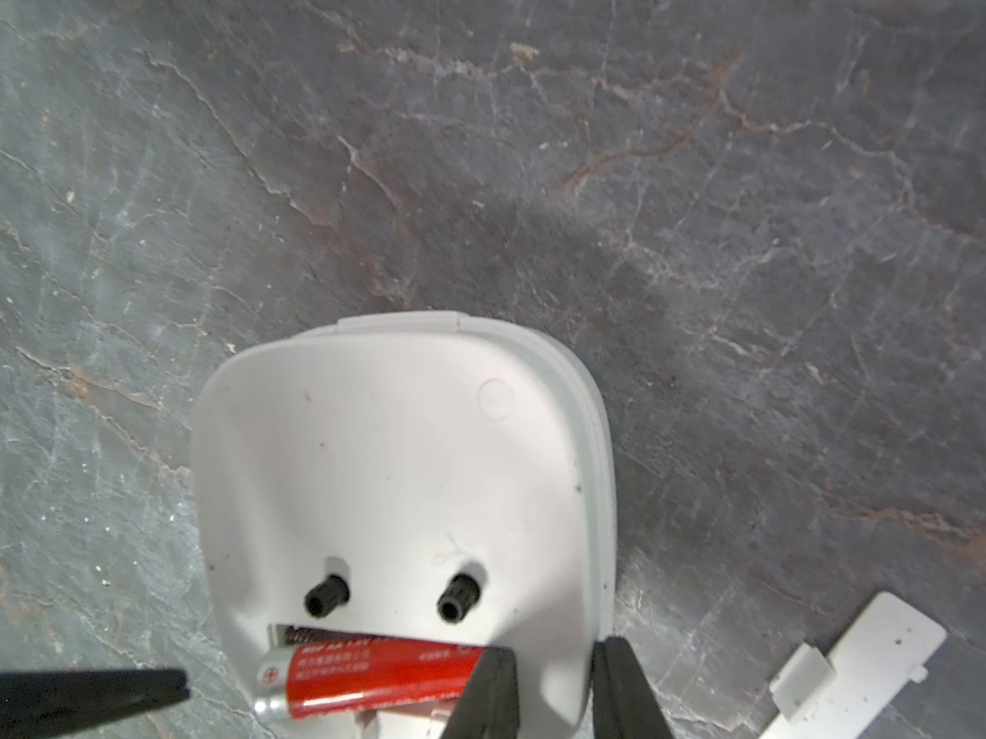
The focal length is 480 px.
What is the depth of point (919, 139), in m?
0.099
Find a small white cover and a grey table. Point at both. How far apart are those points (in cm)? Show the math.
Small white cover: pixel (850, 691), depth ≈ 11.9 cm
Grey table: pixel (843, 295), depth ≈ 10.7 cm
Gap in the image plane ≈ 9.0 cm
Depth gap = 11.9 − 10.7 = 1.2 cm
Straight-line distance = √(gap in the image plane² + depth gap²) = √(9.0² + 1.2²) = 9.1 cm
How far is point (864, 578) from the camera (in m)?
0.115
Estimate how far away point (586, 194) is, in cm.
11.6
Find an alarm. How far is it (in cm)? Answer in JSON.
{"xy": [393, 472], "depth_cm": 9.4}
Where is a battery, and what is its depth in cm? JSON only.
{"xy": [372, 674], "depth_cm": 9.5}
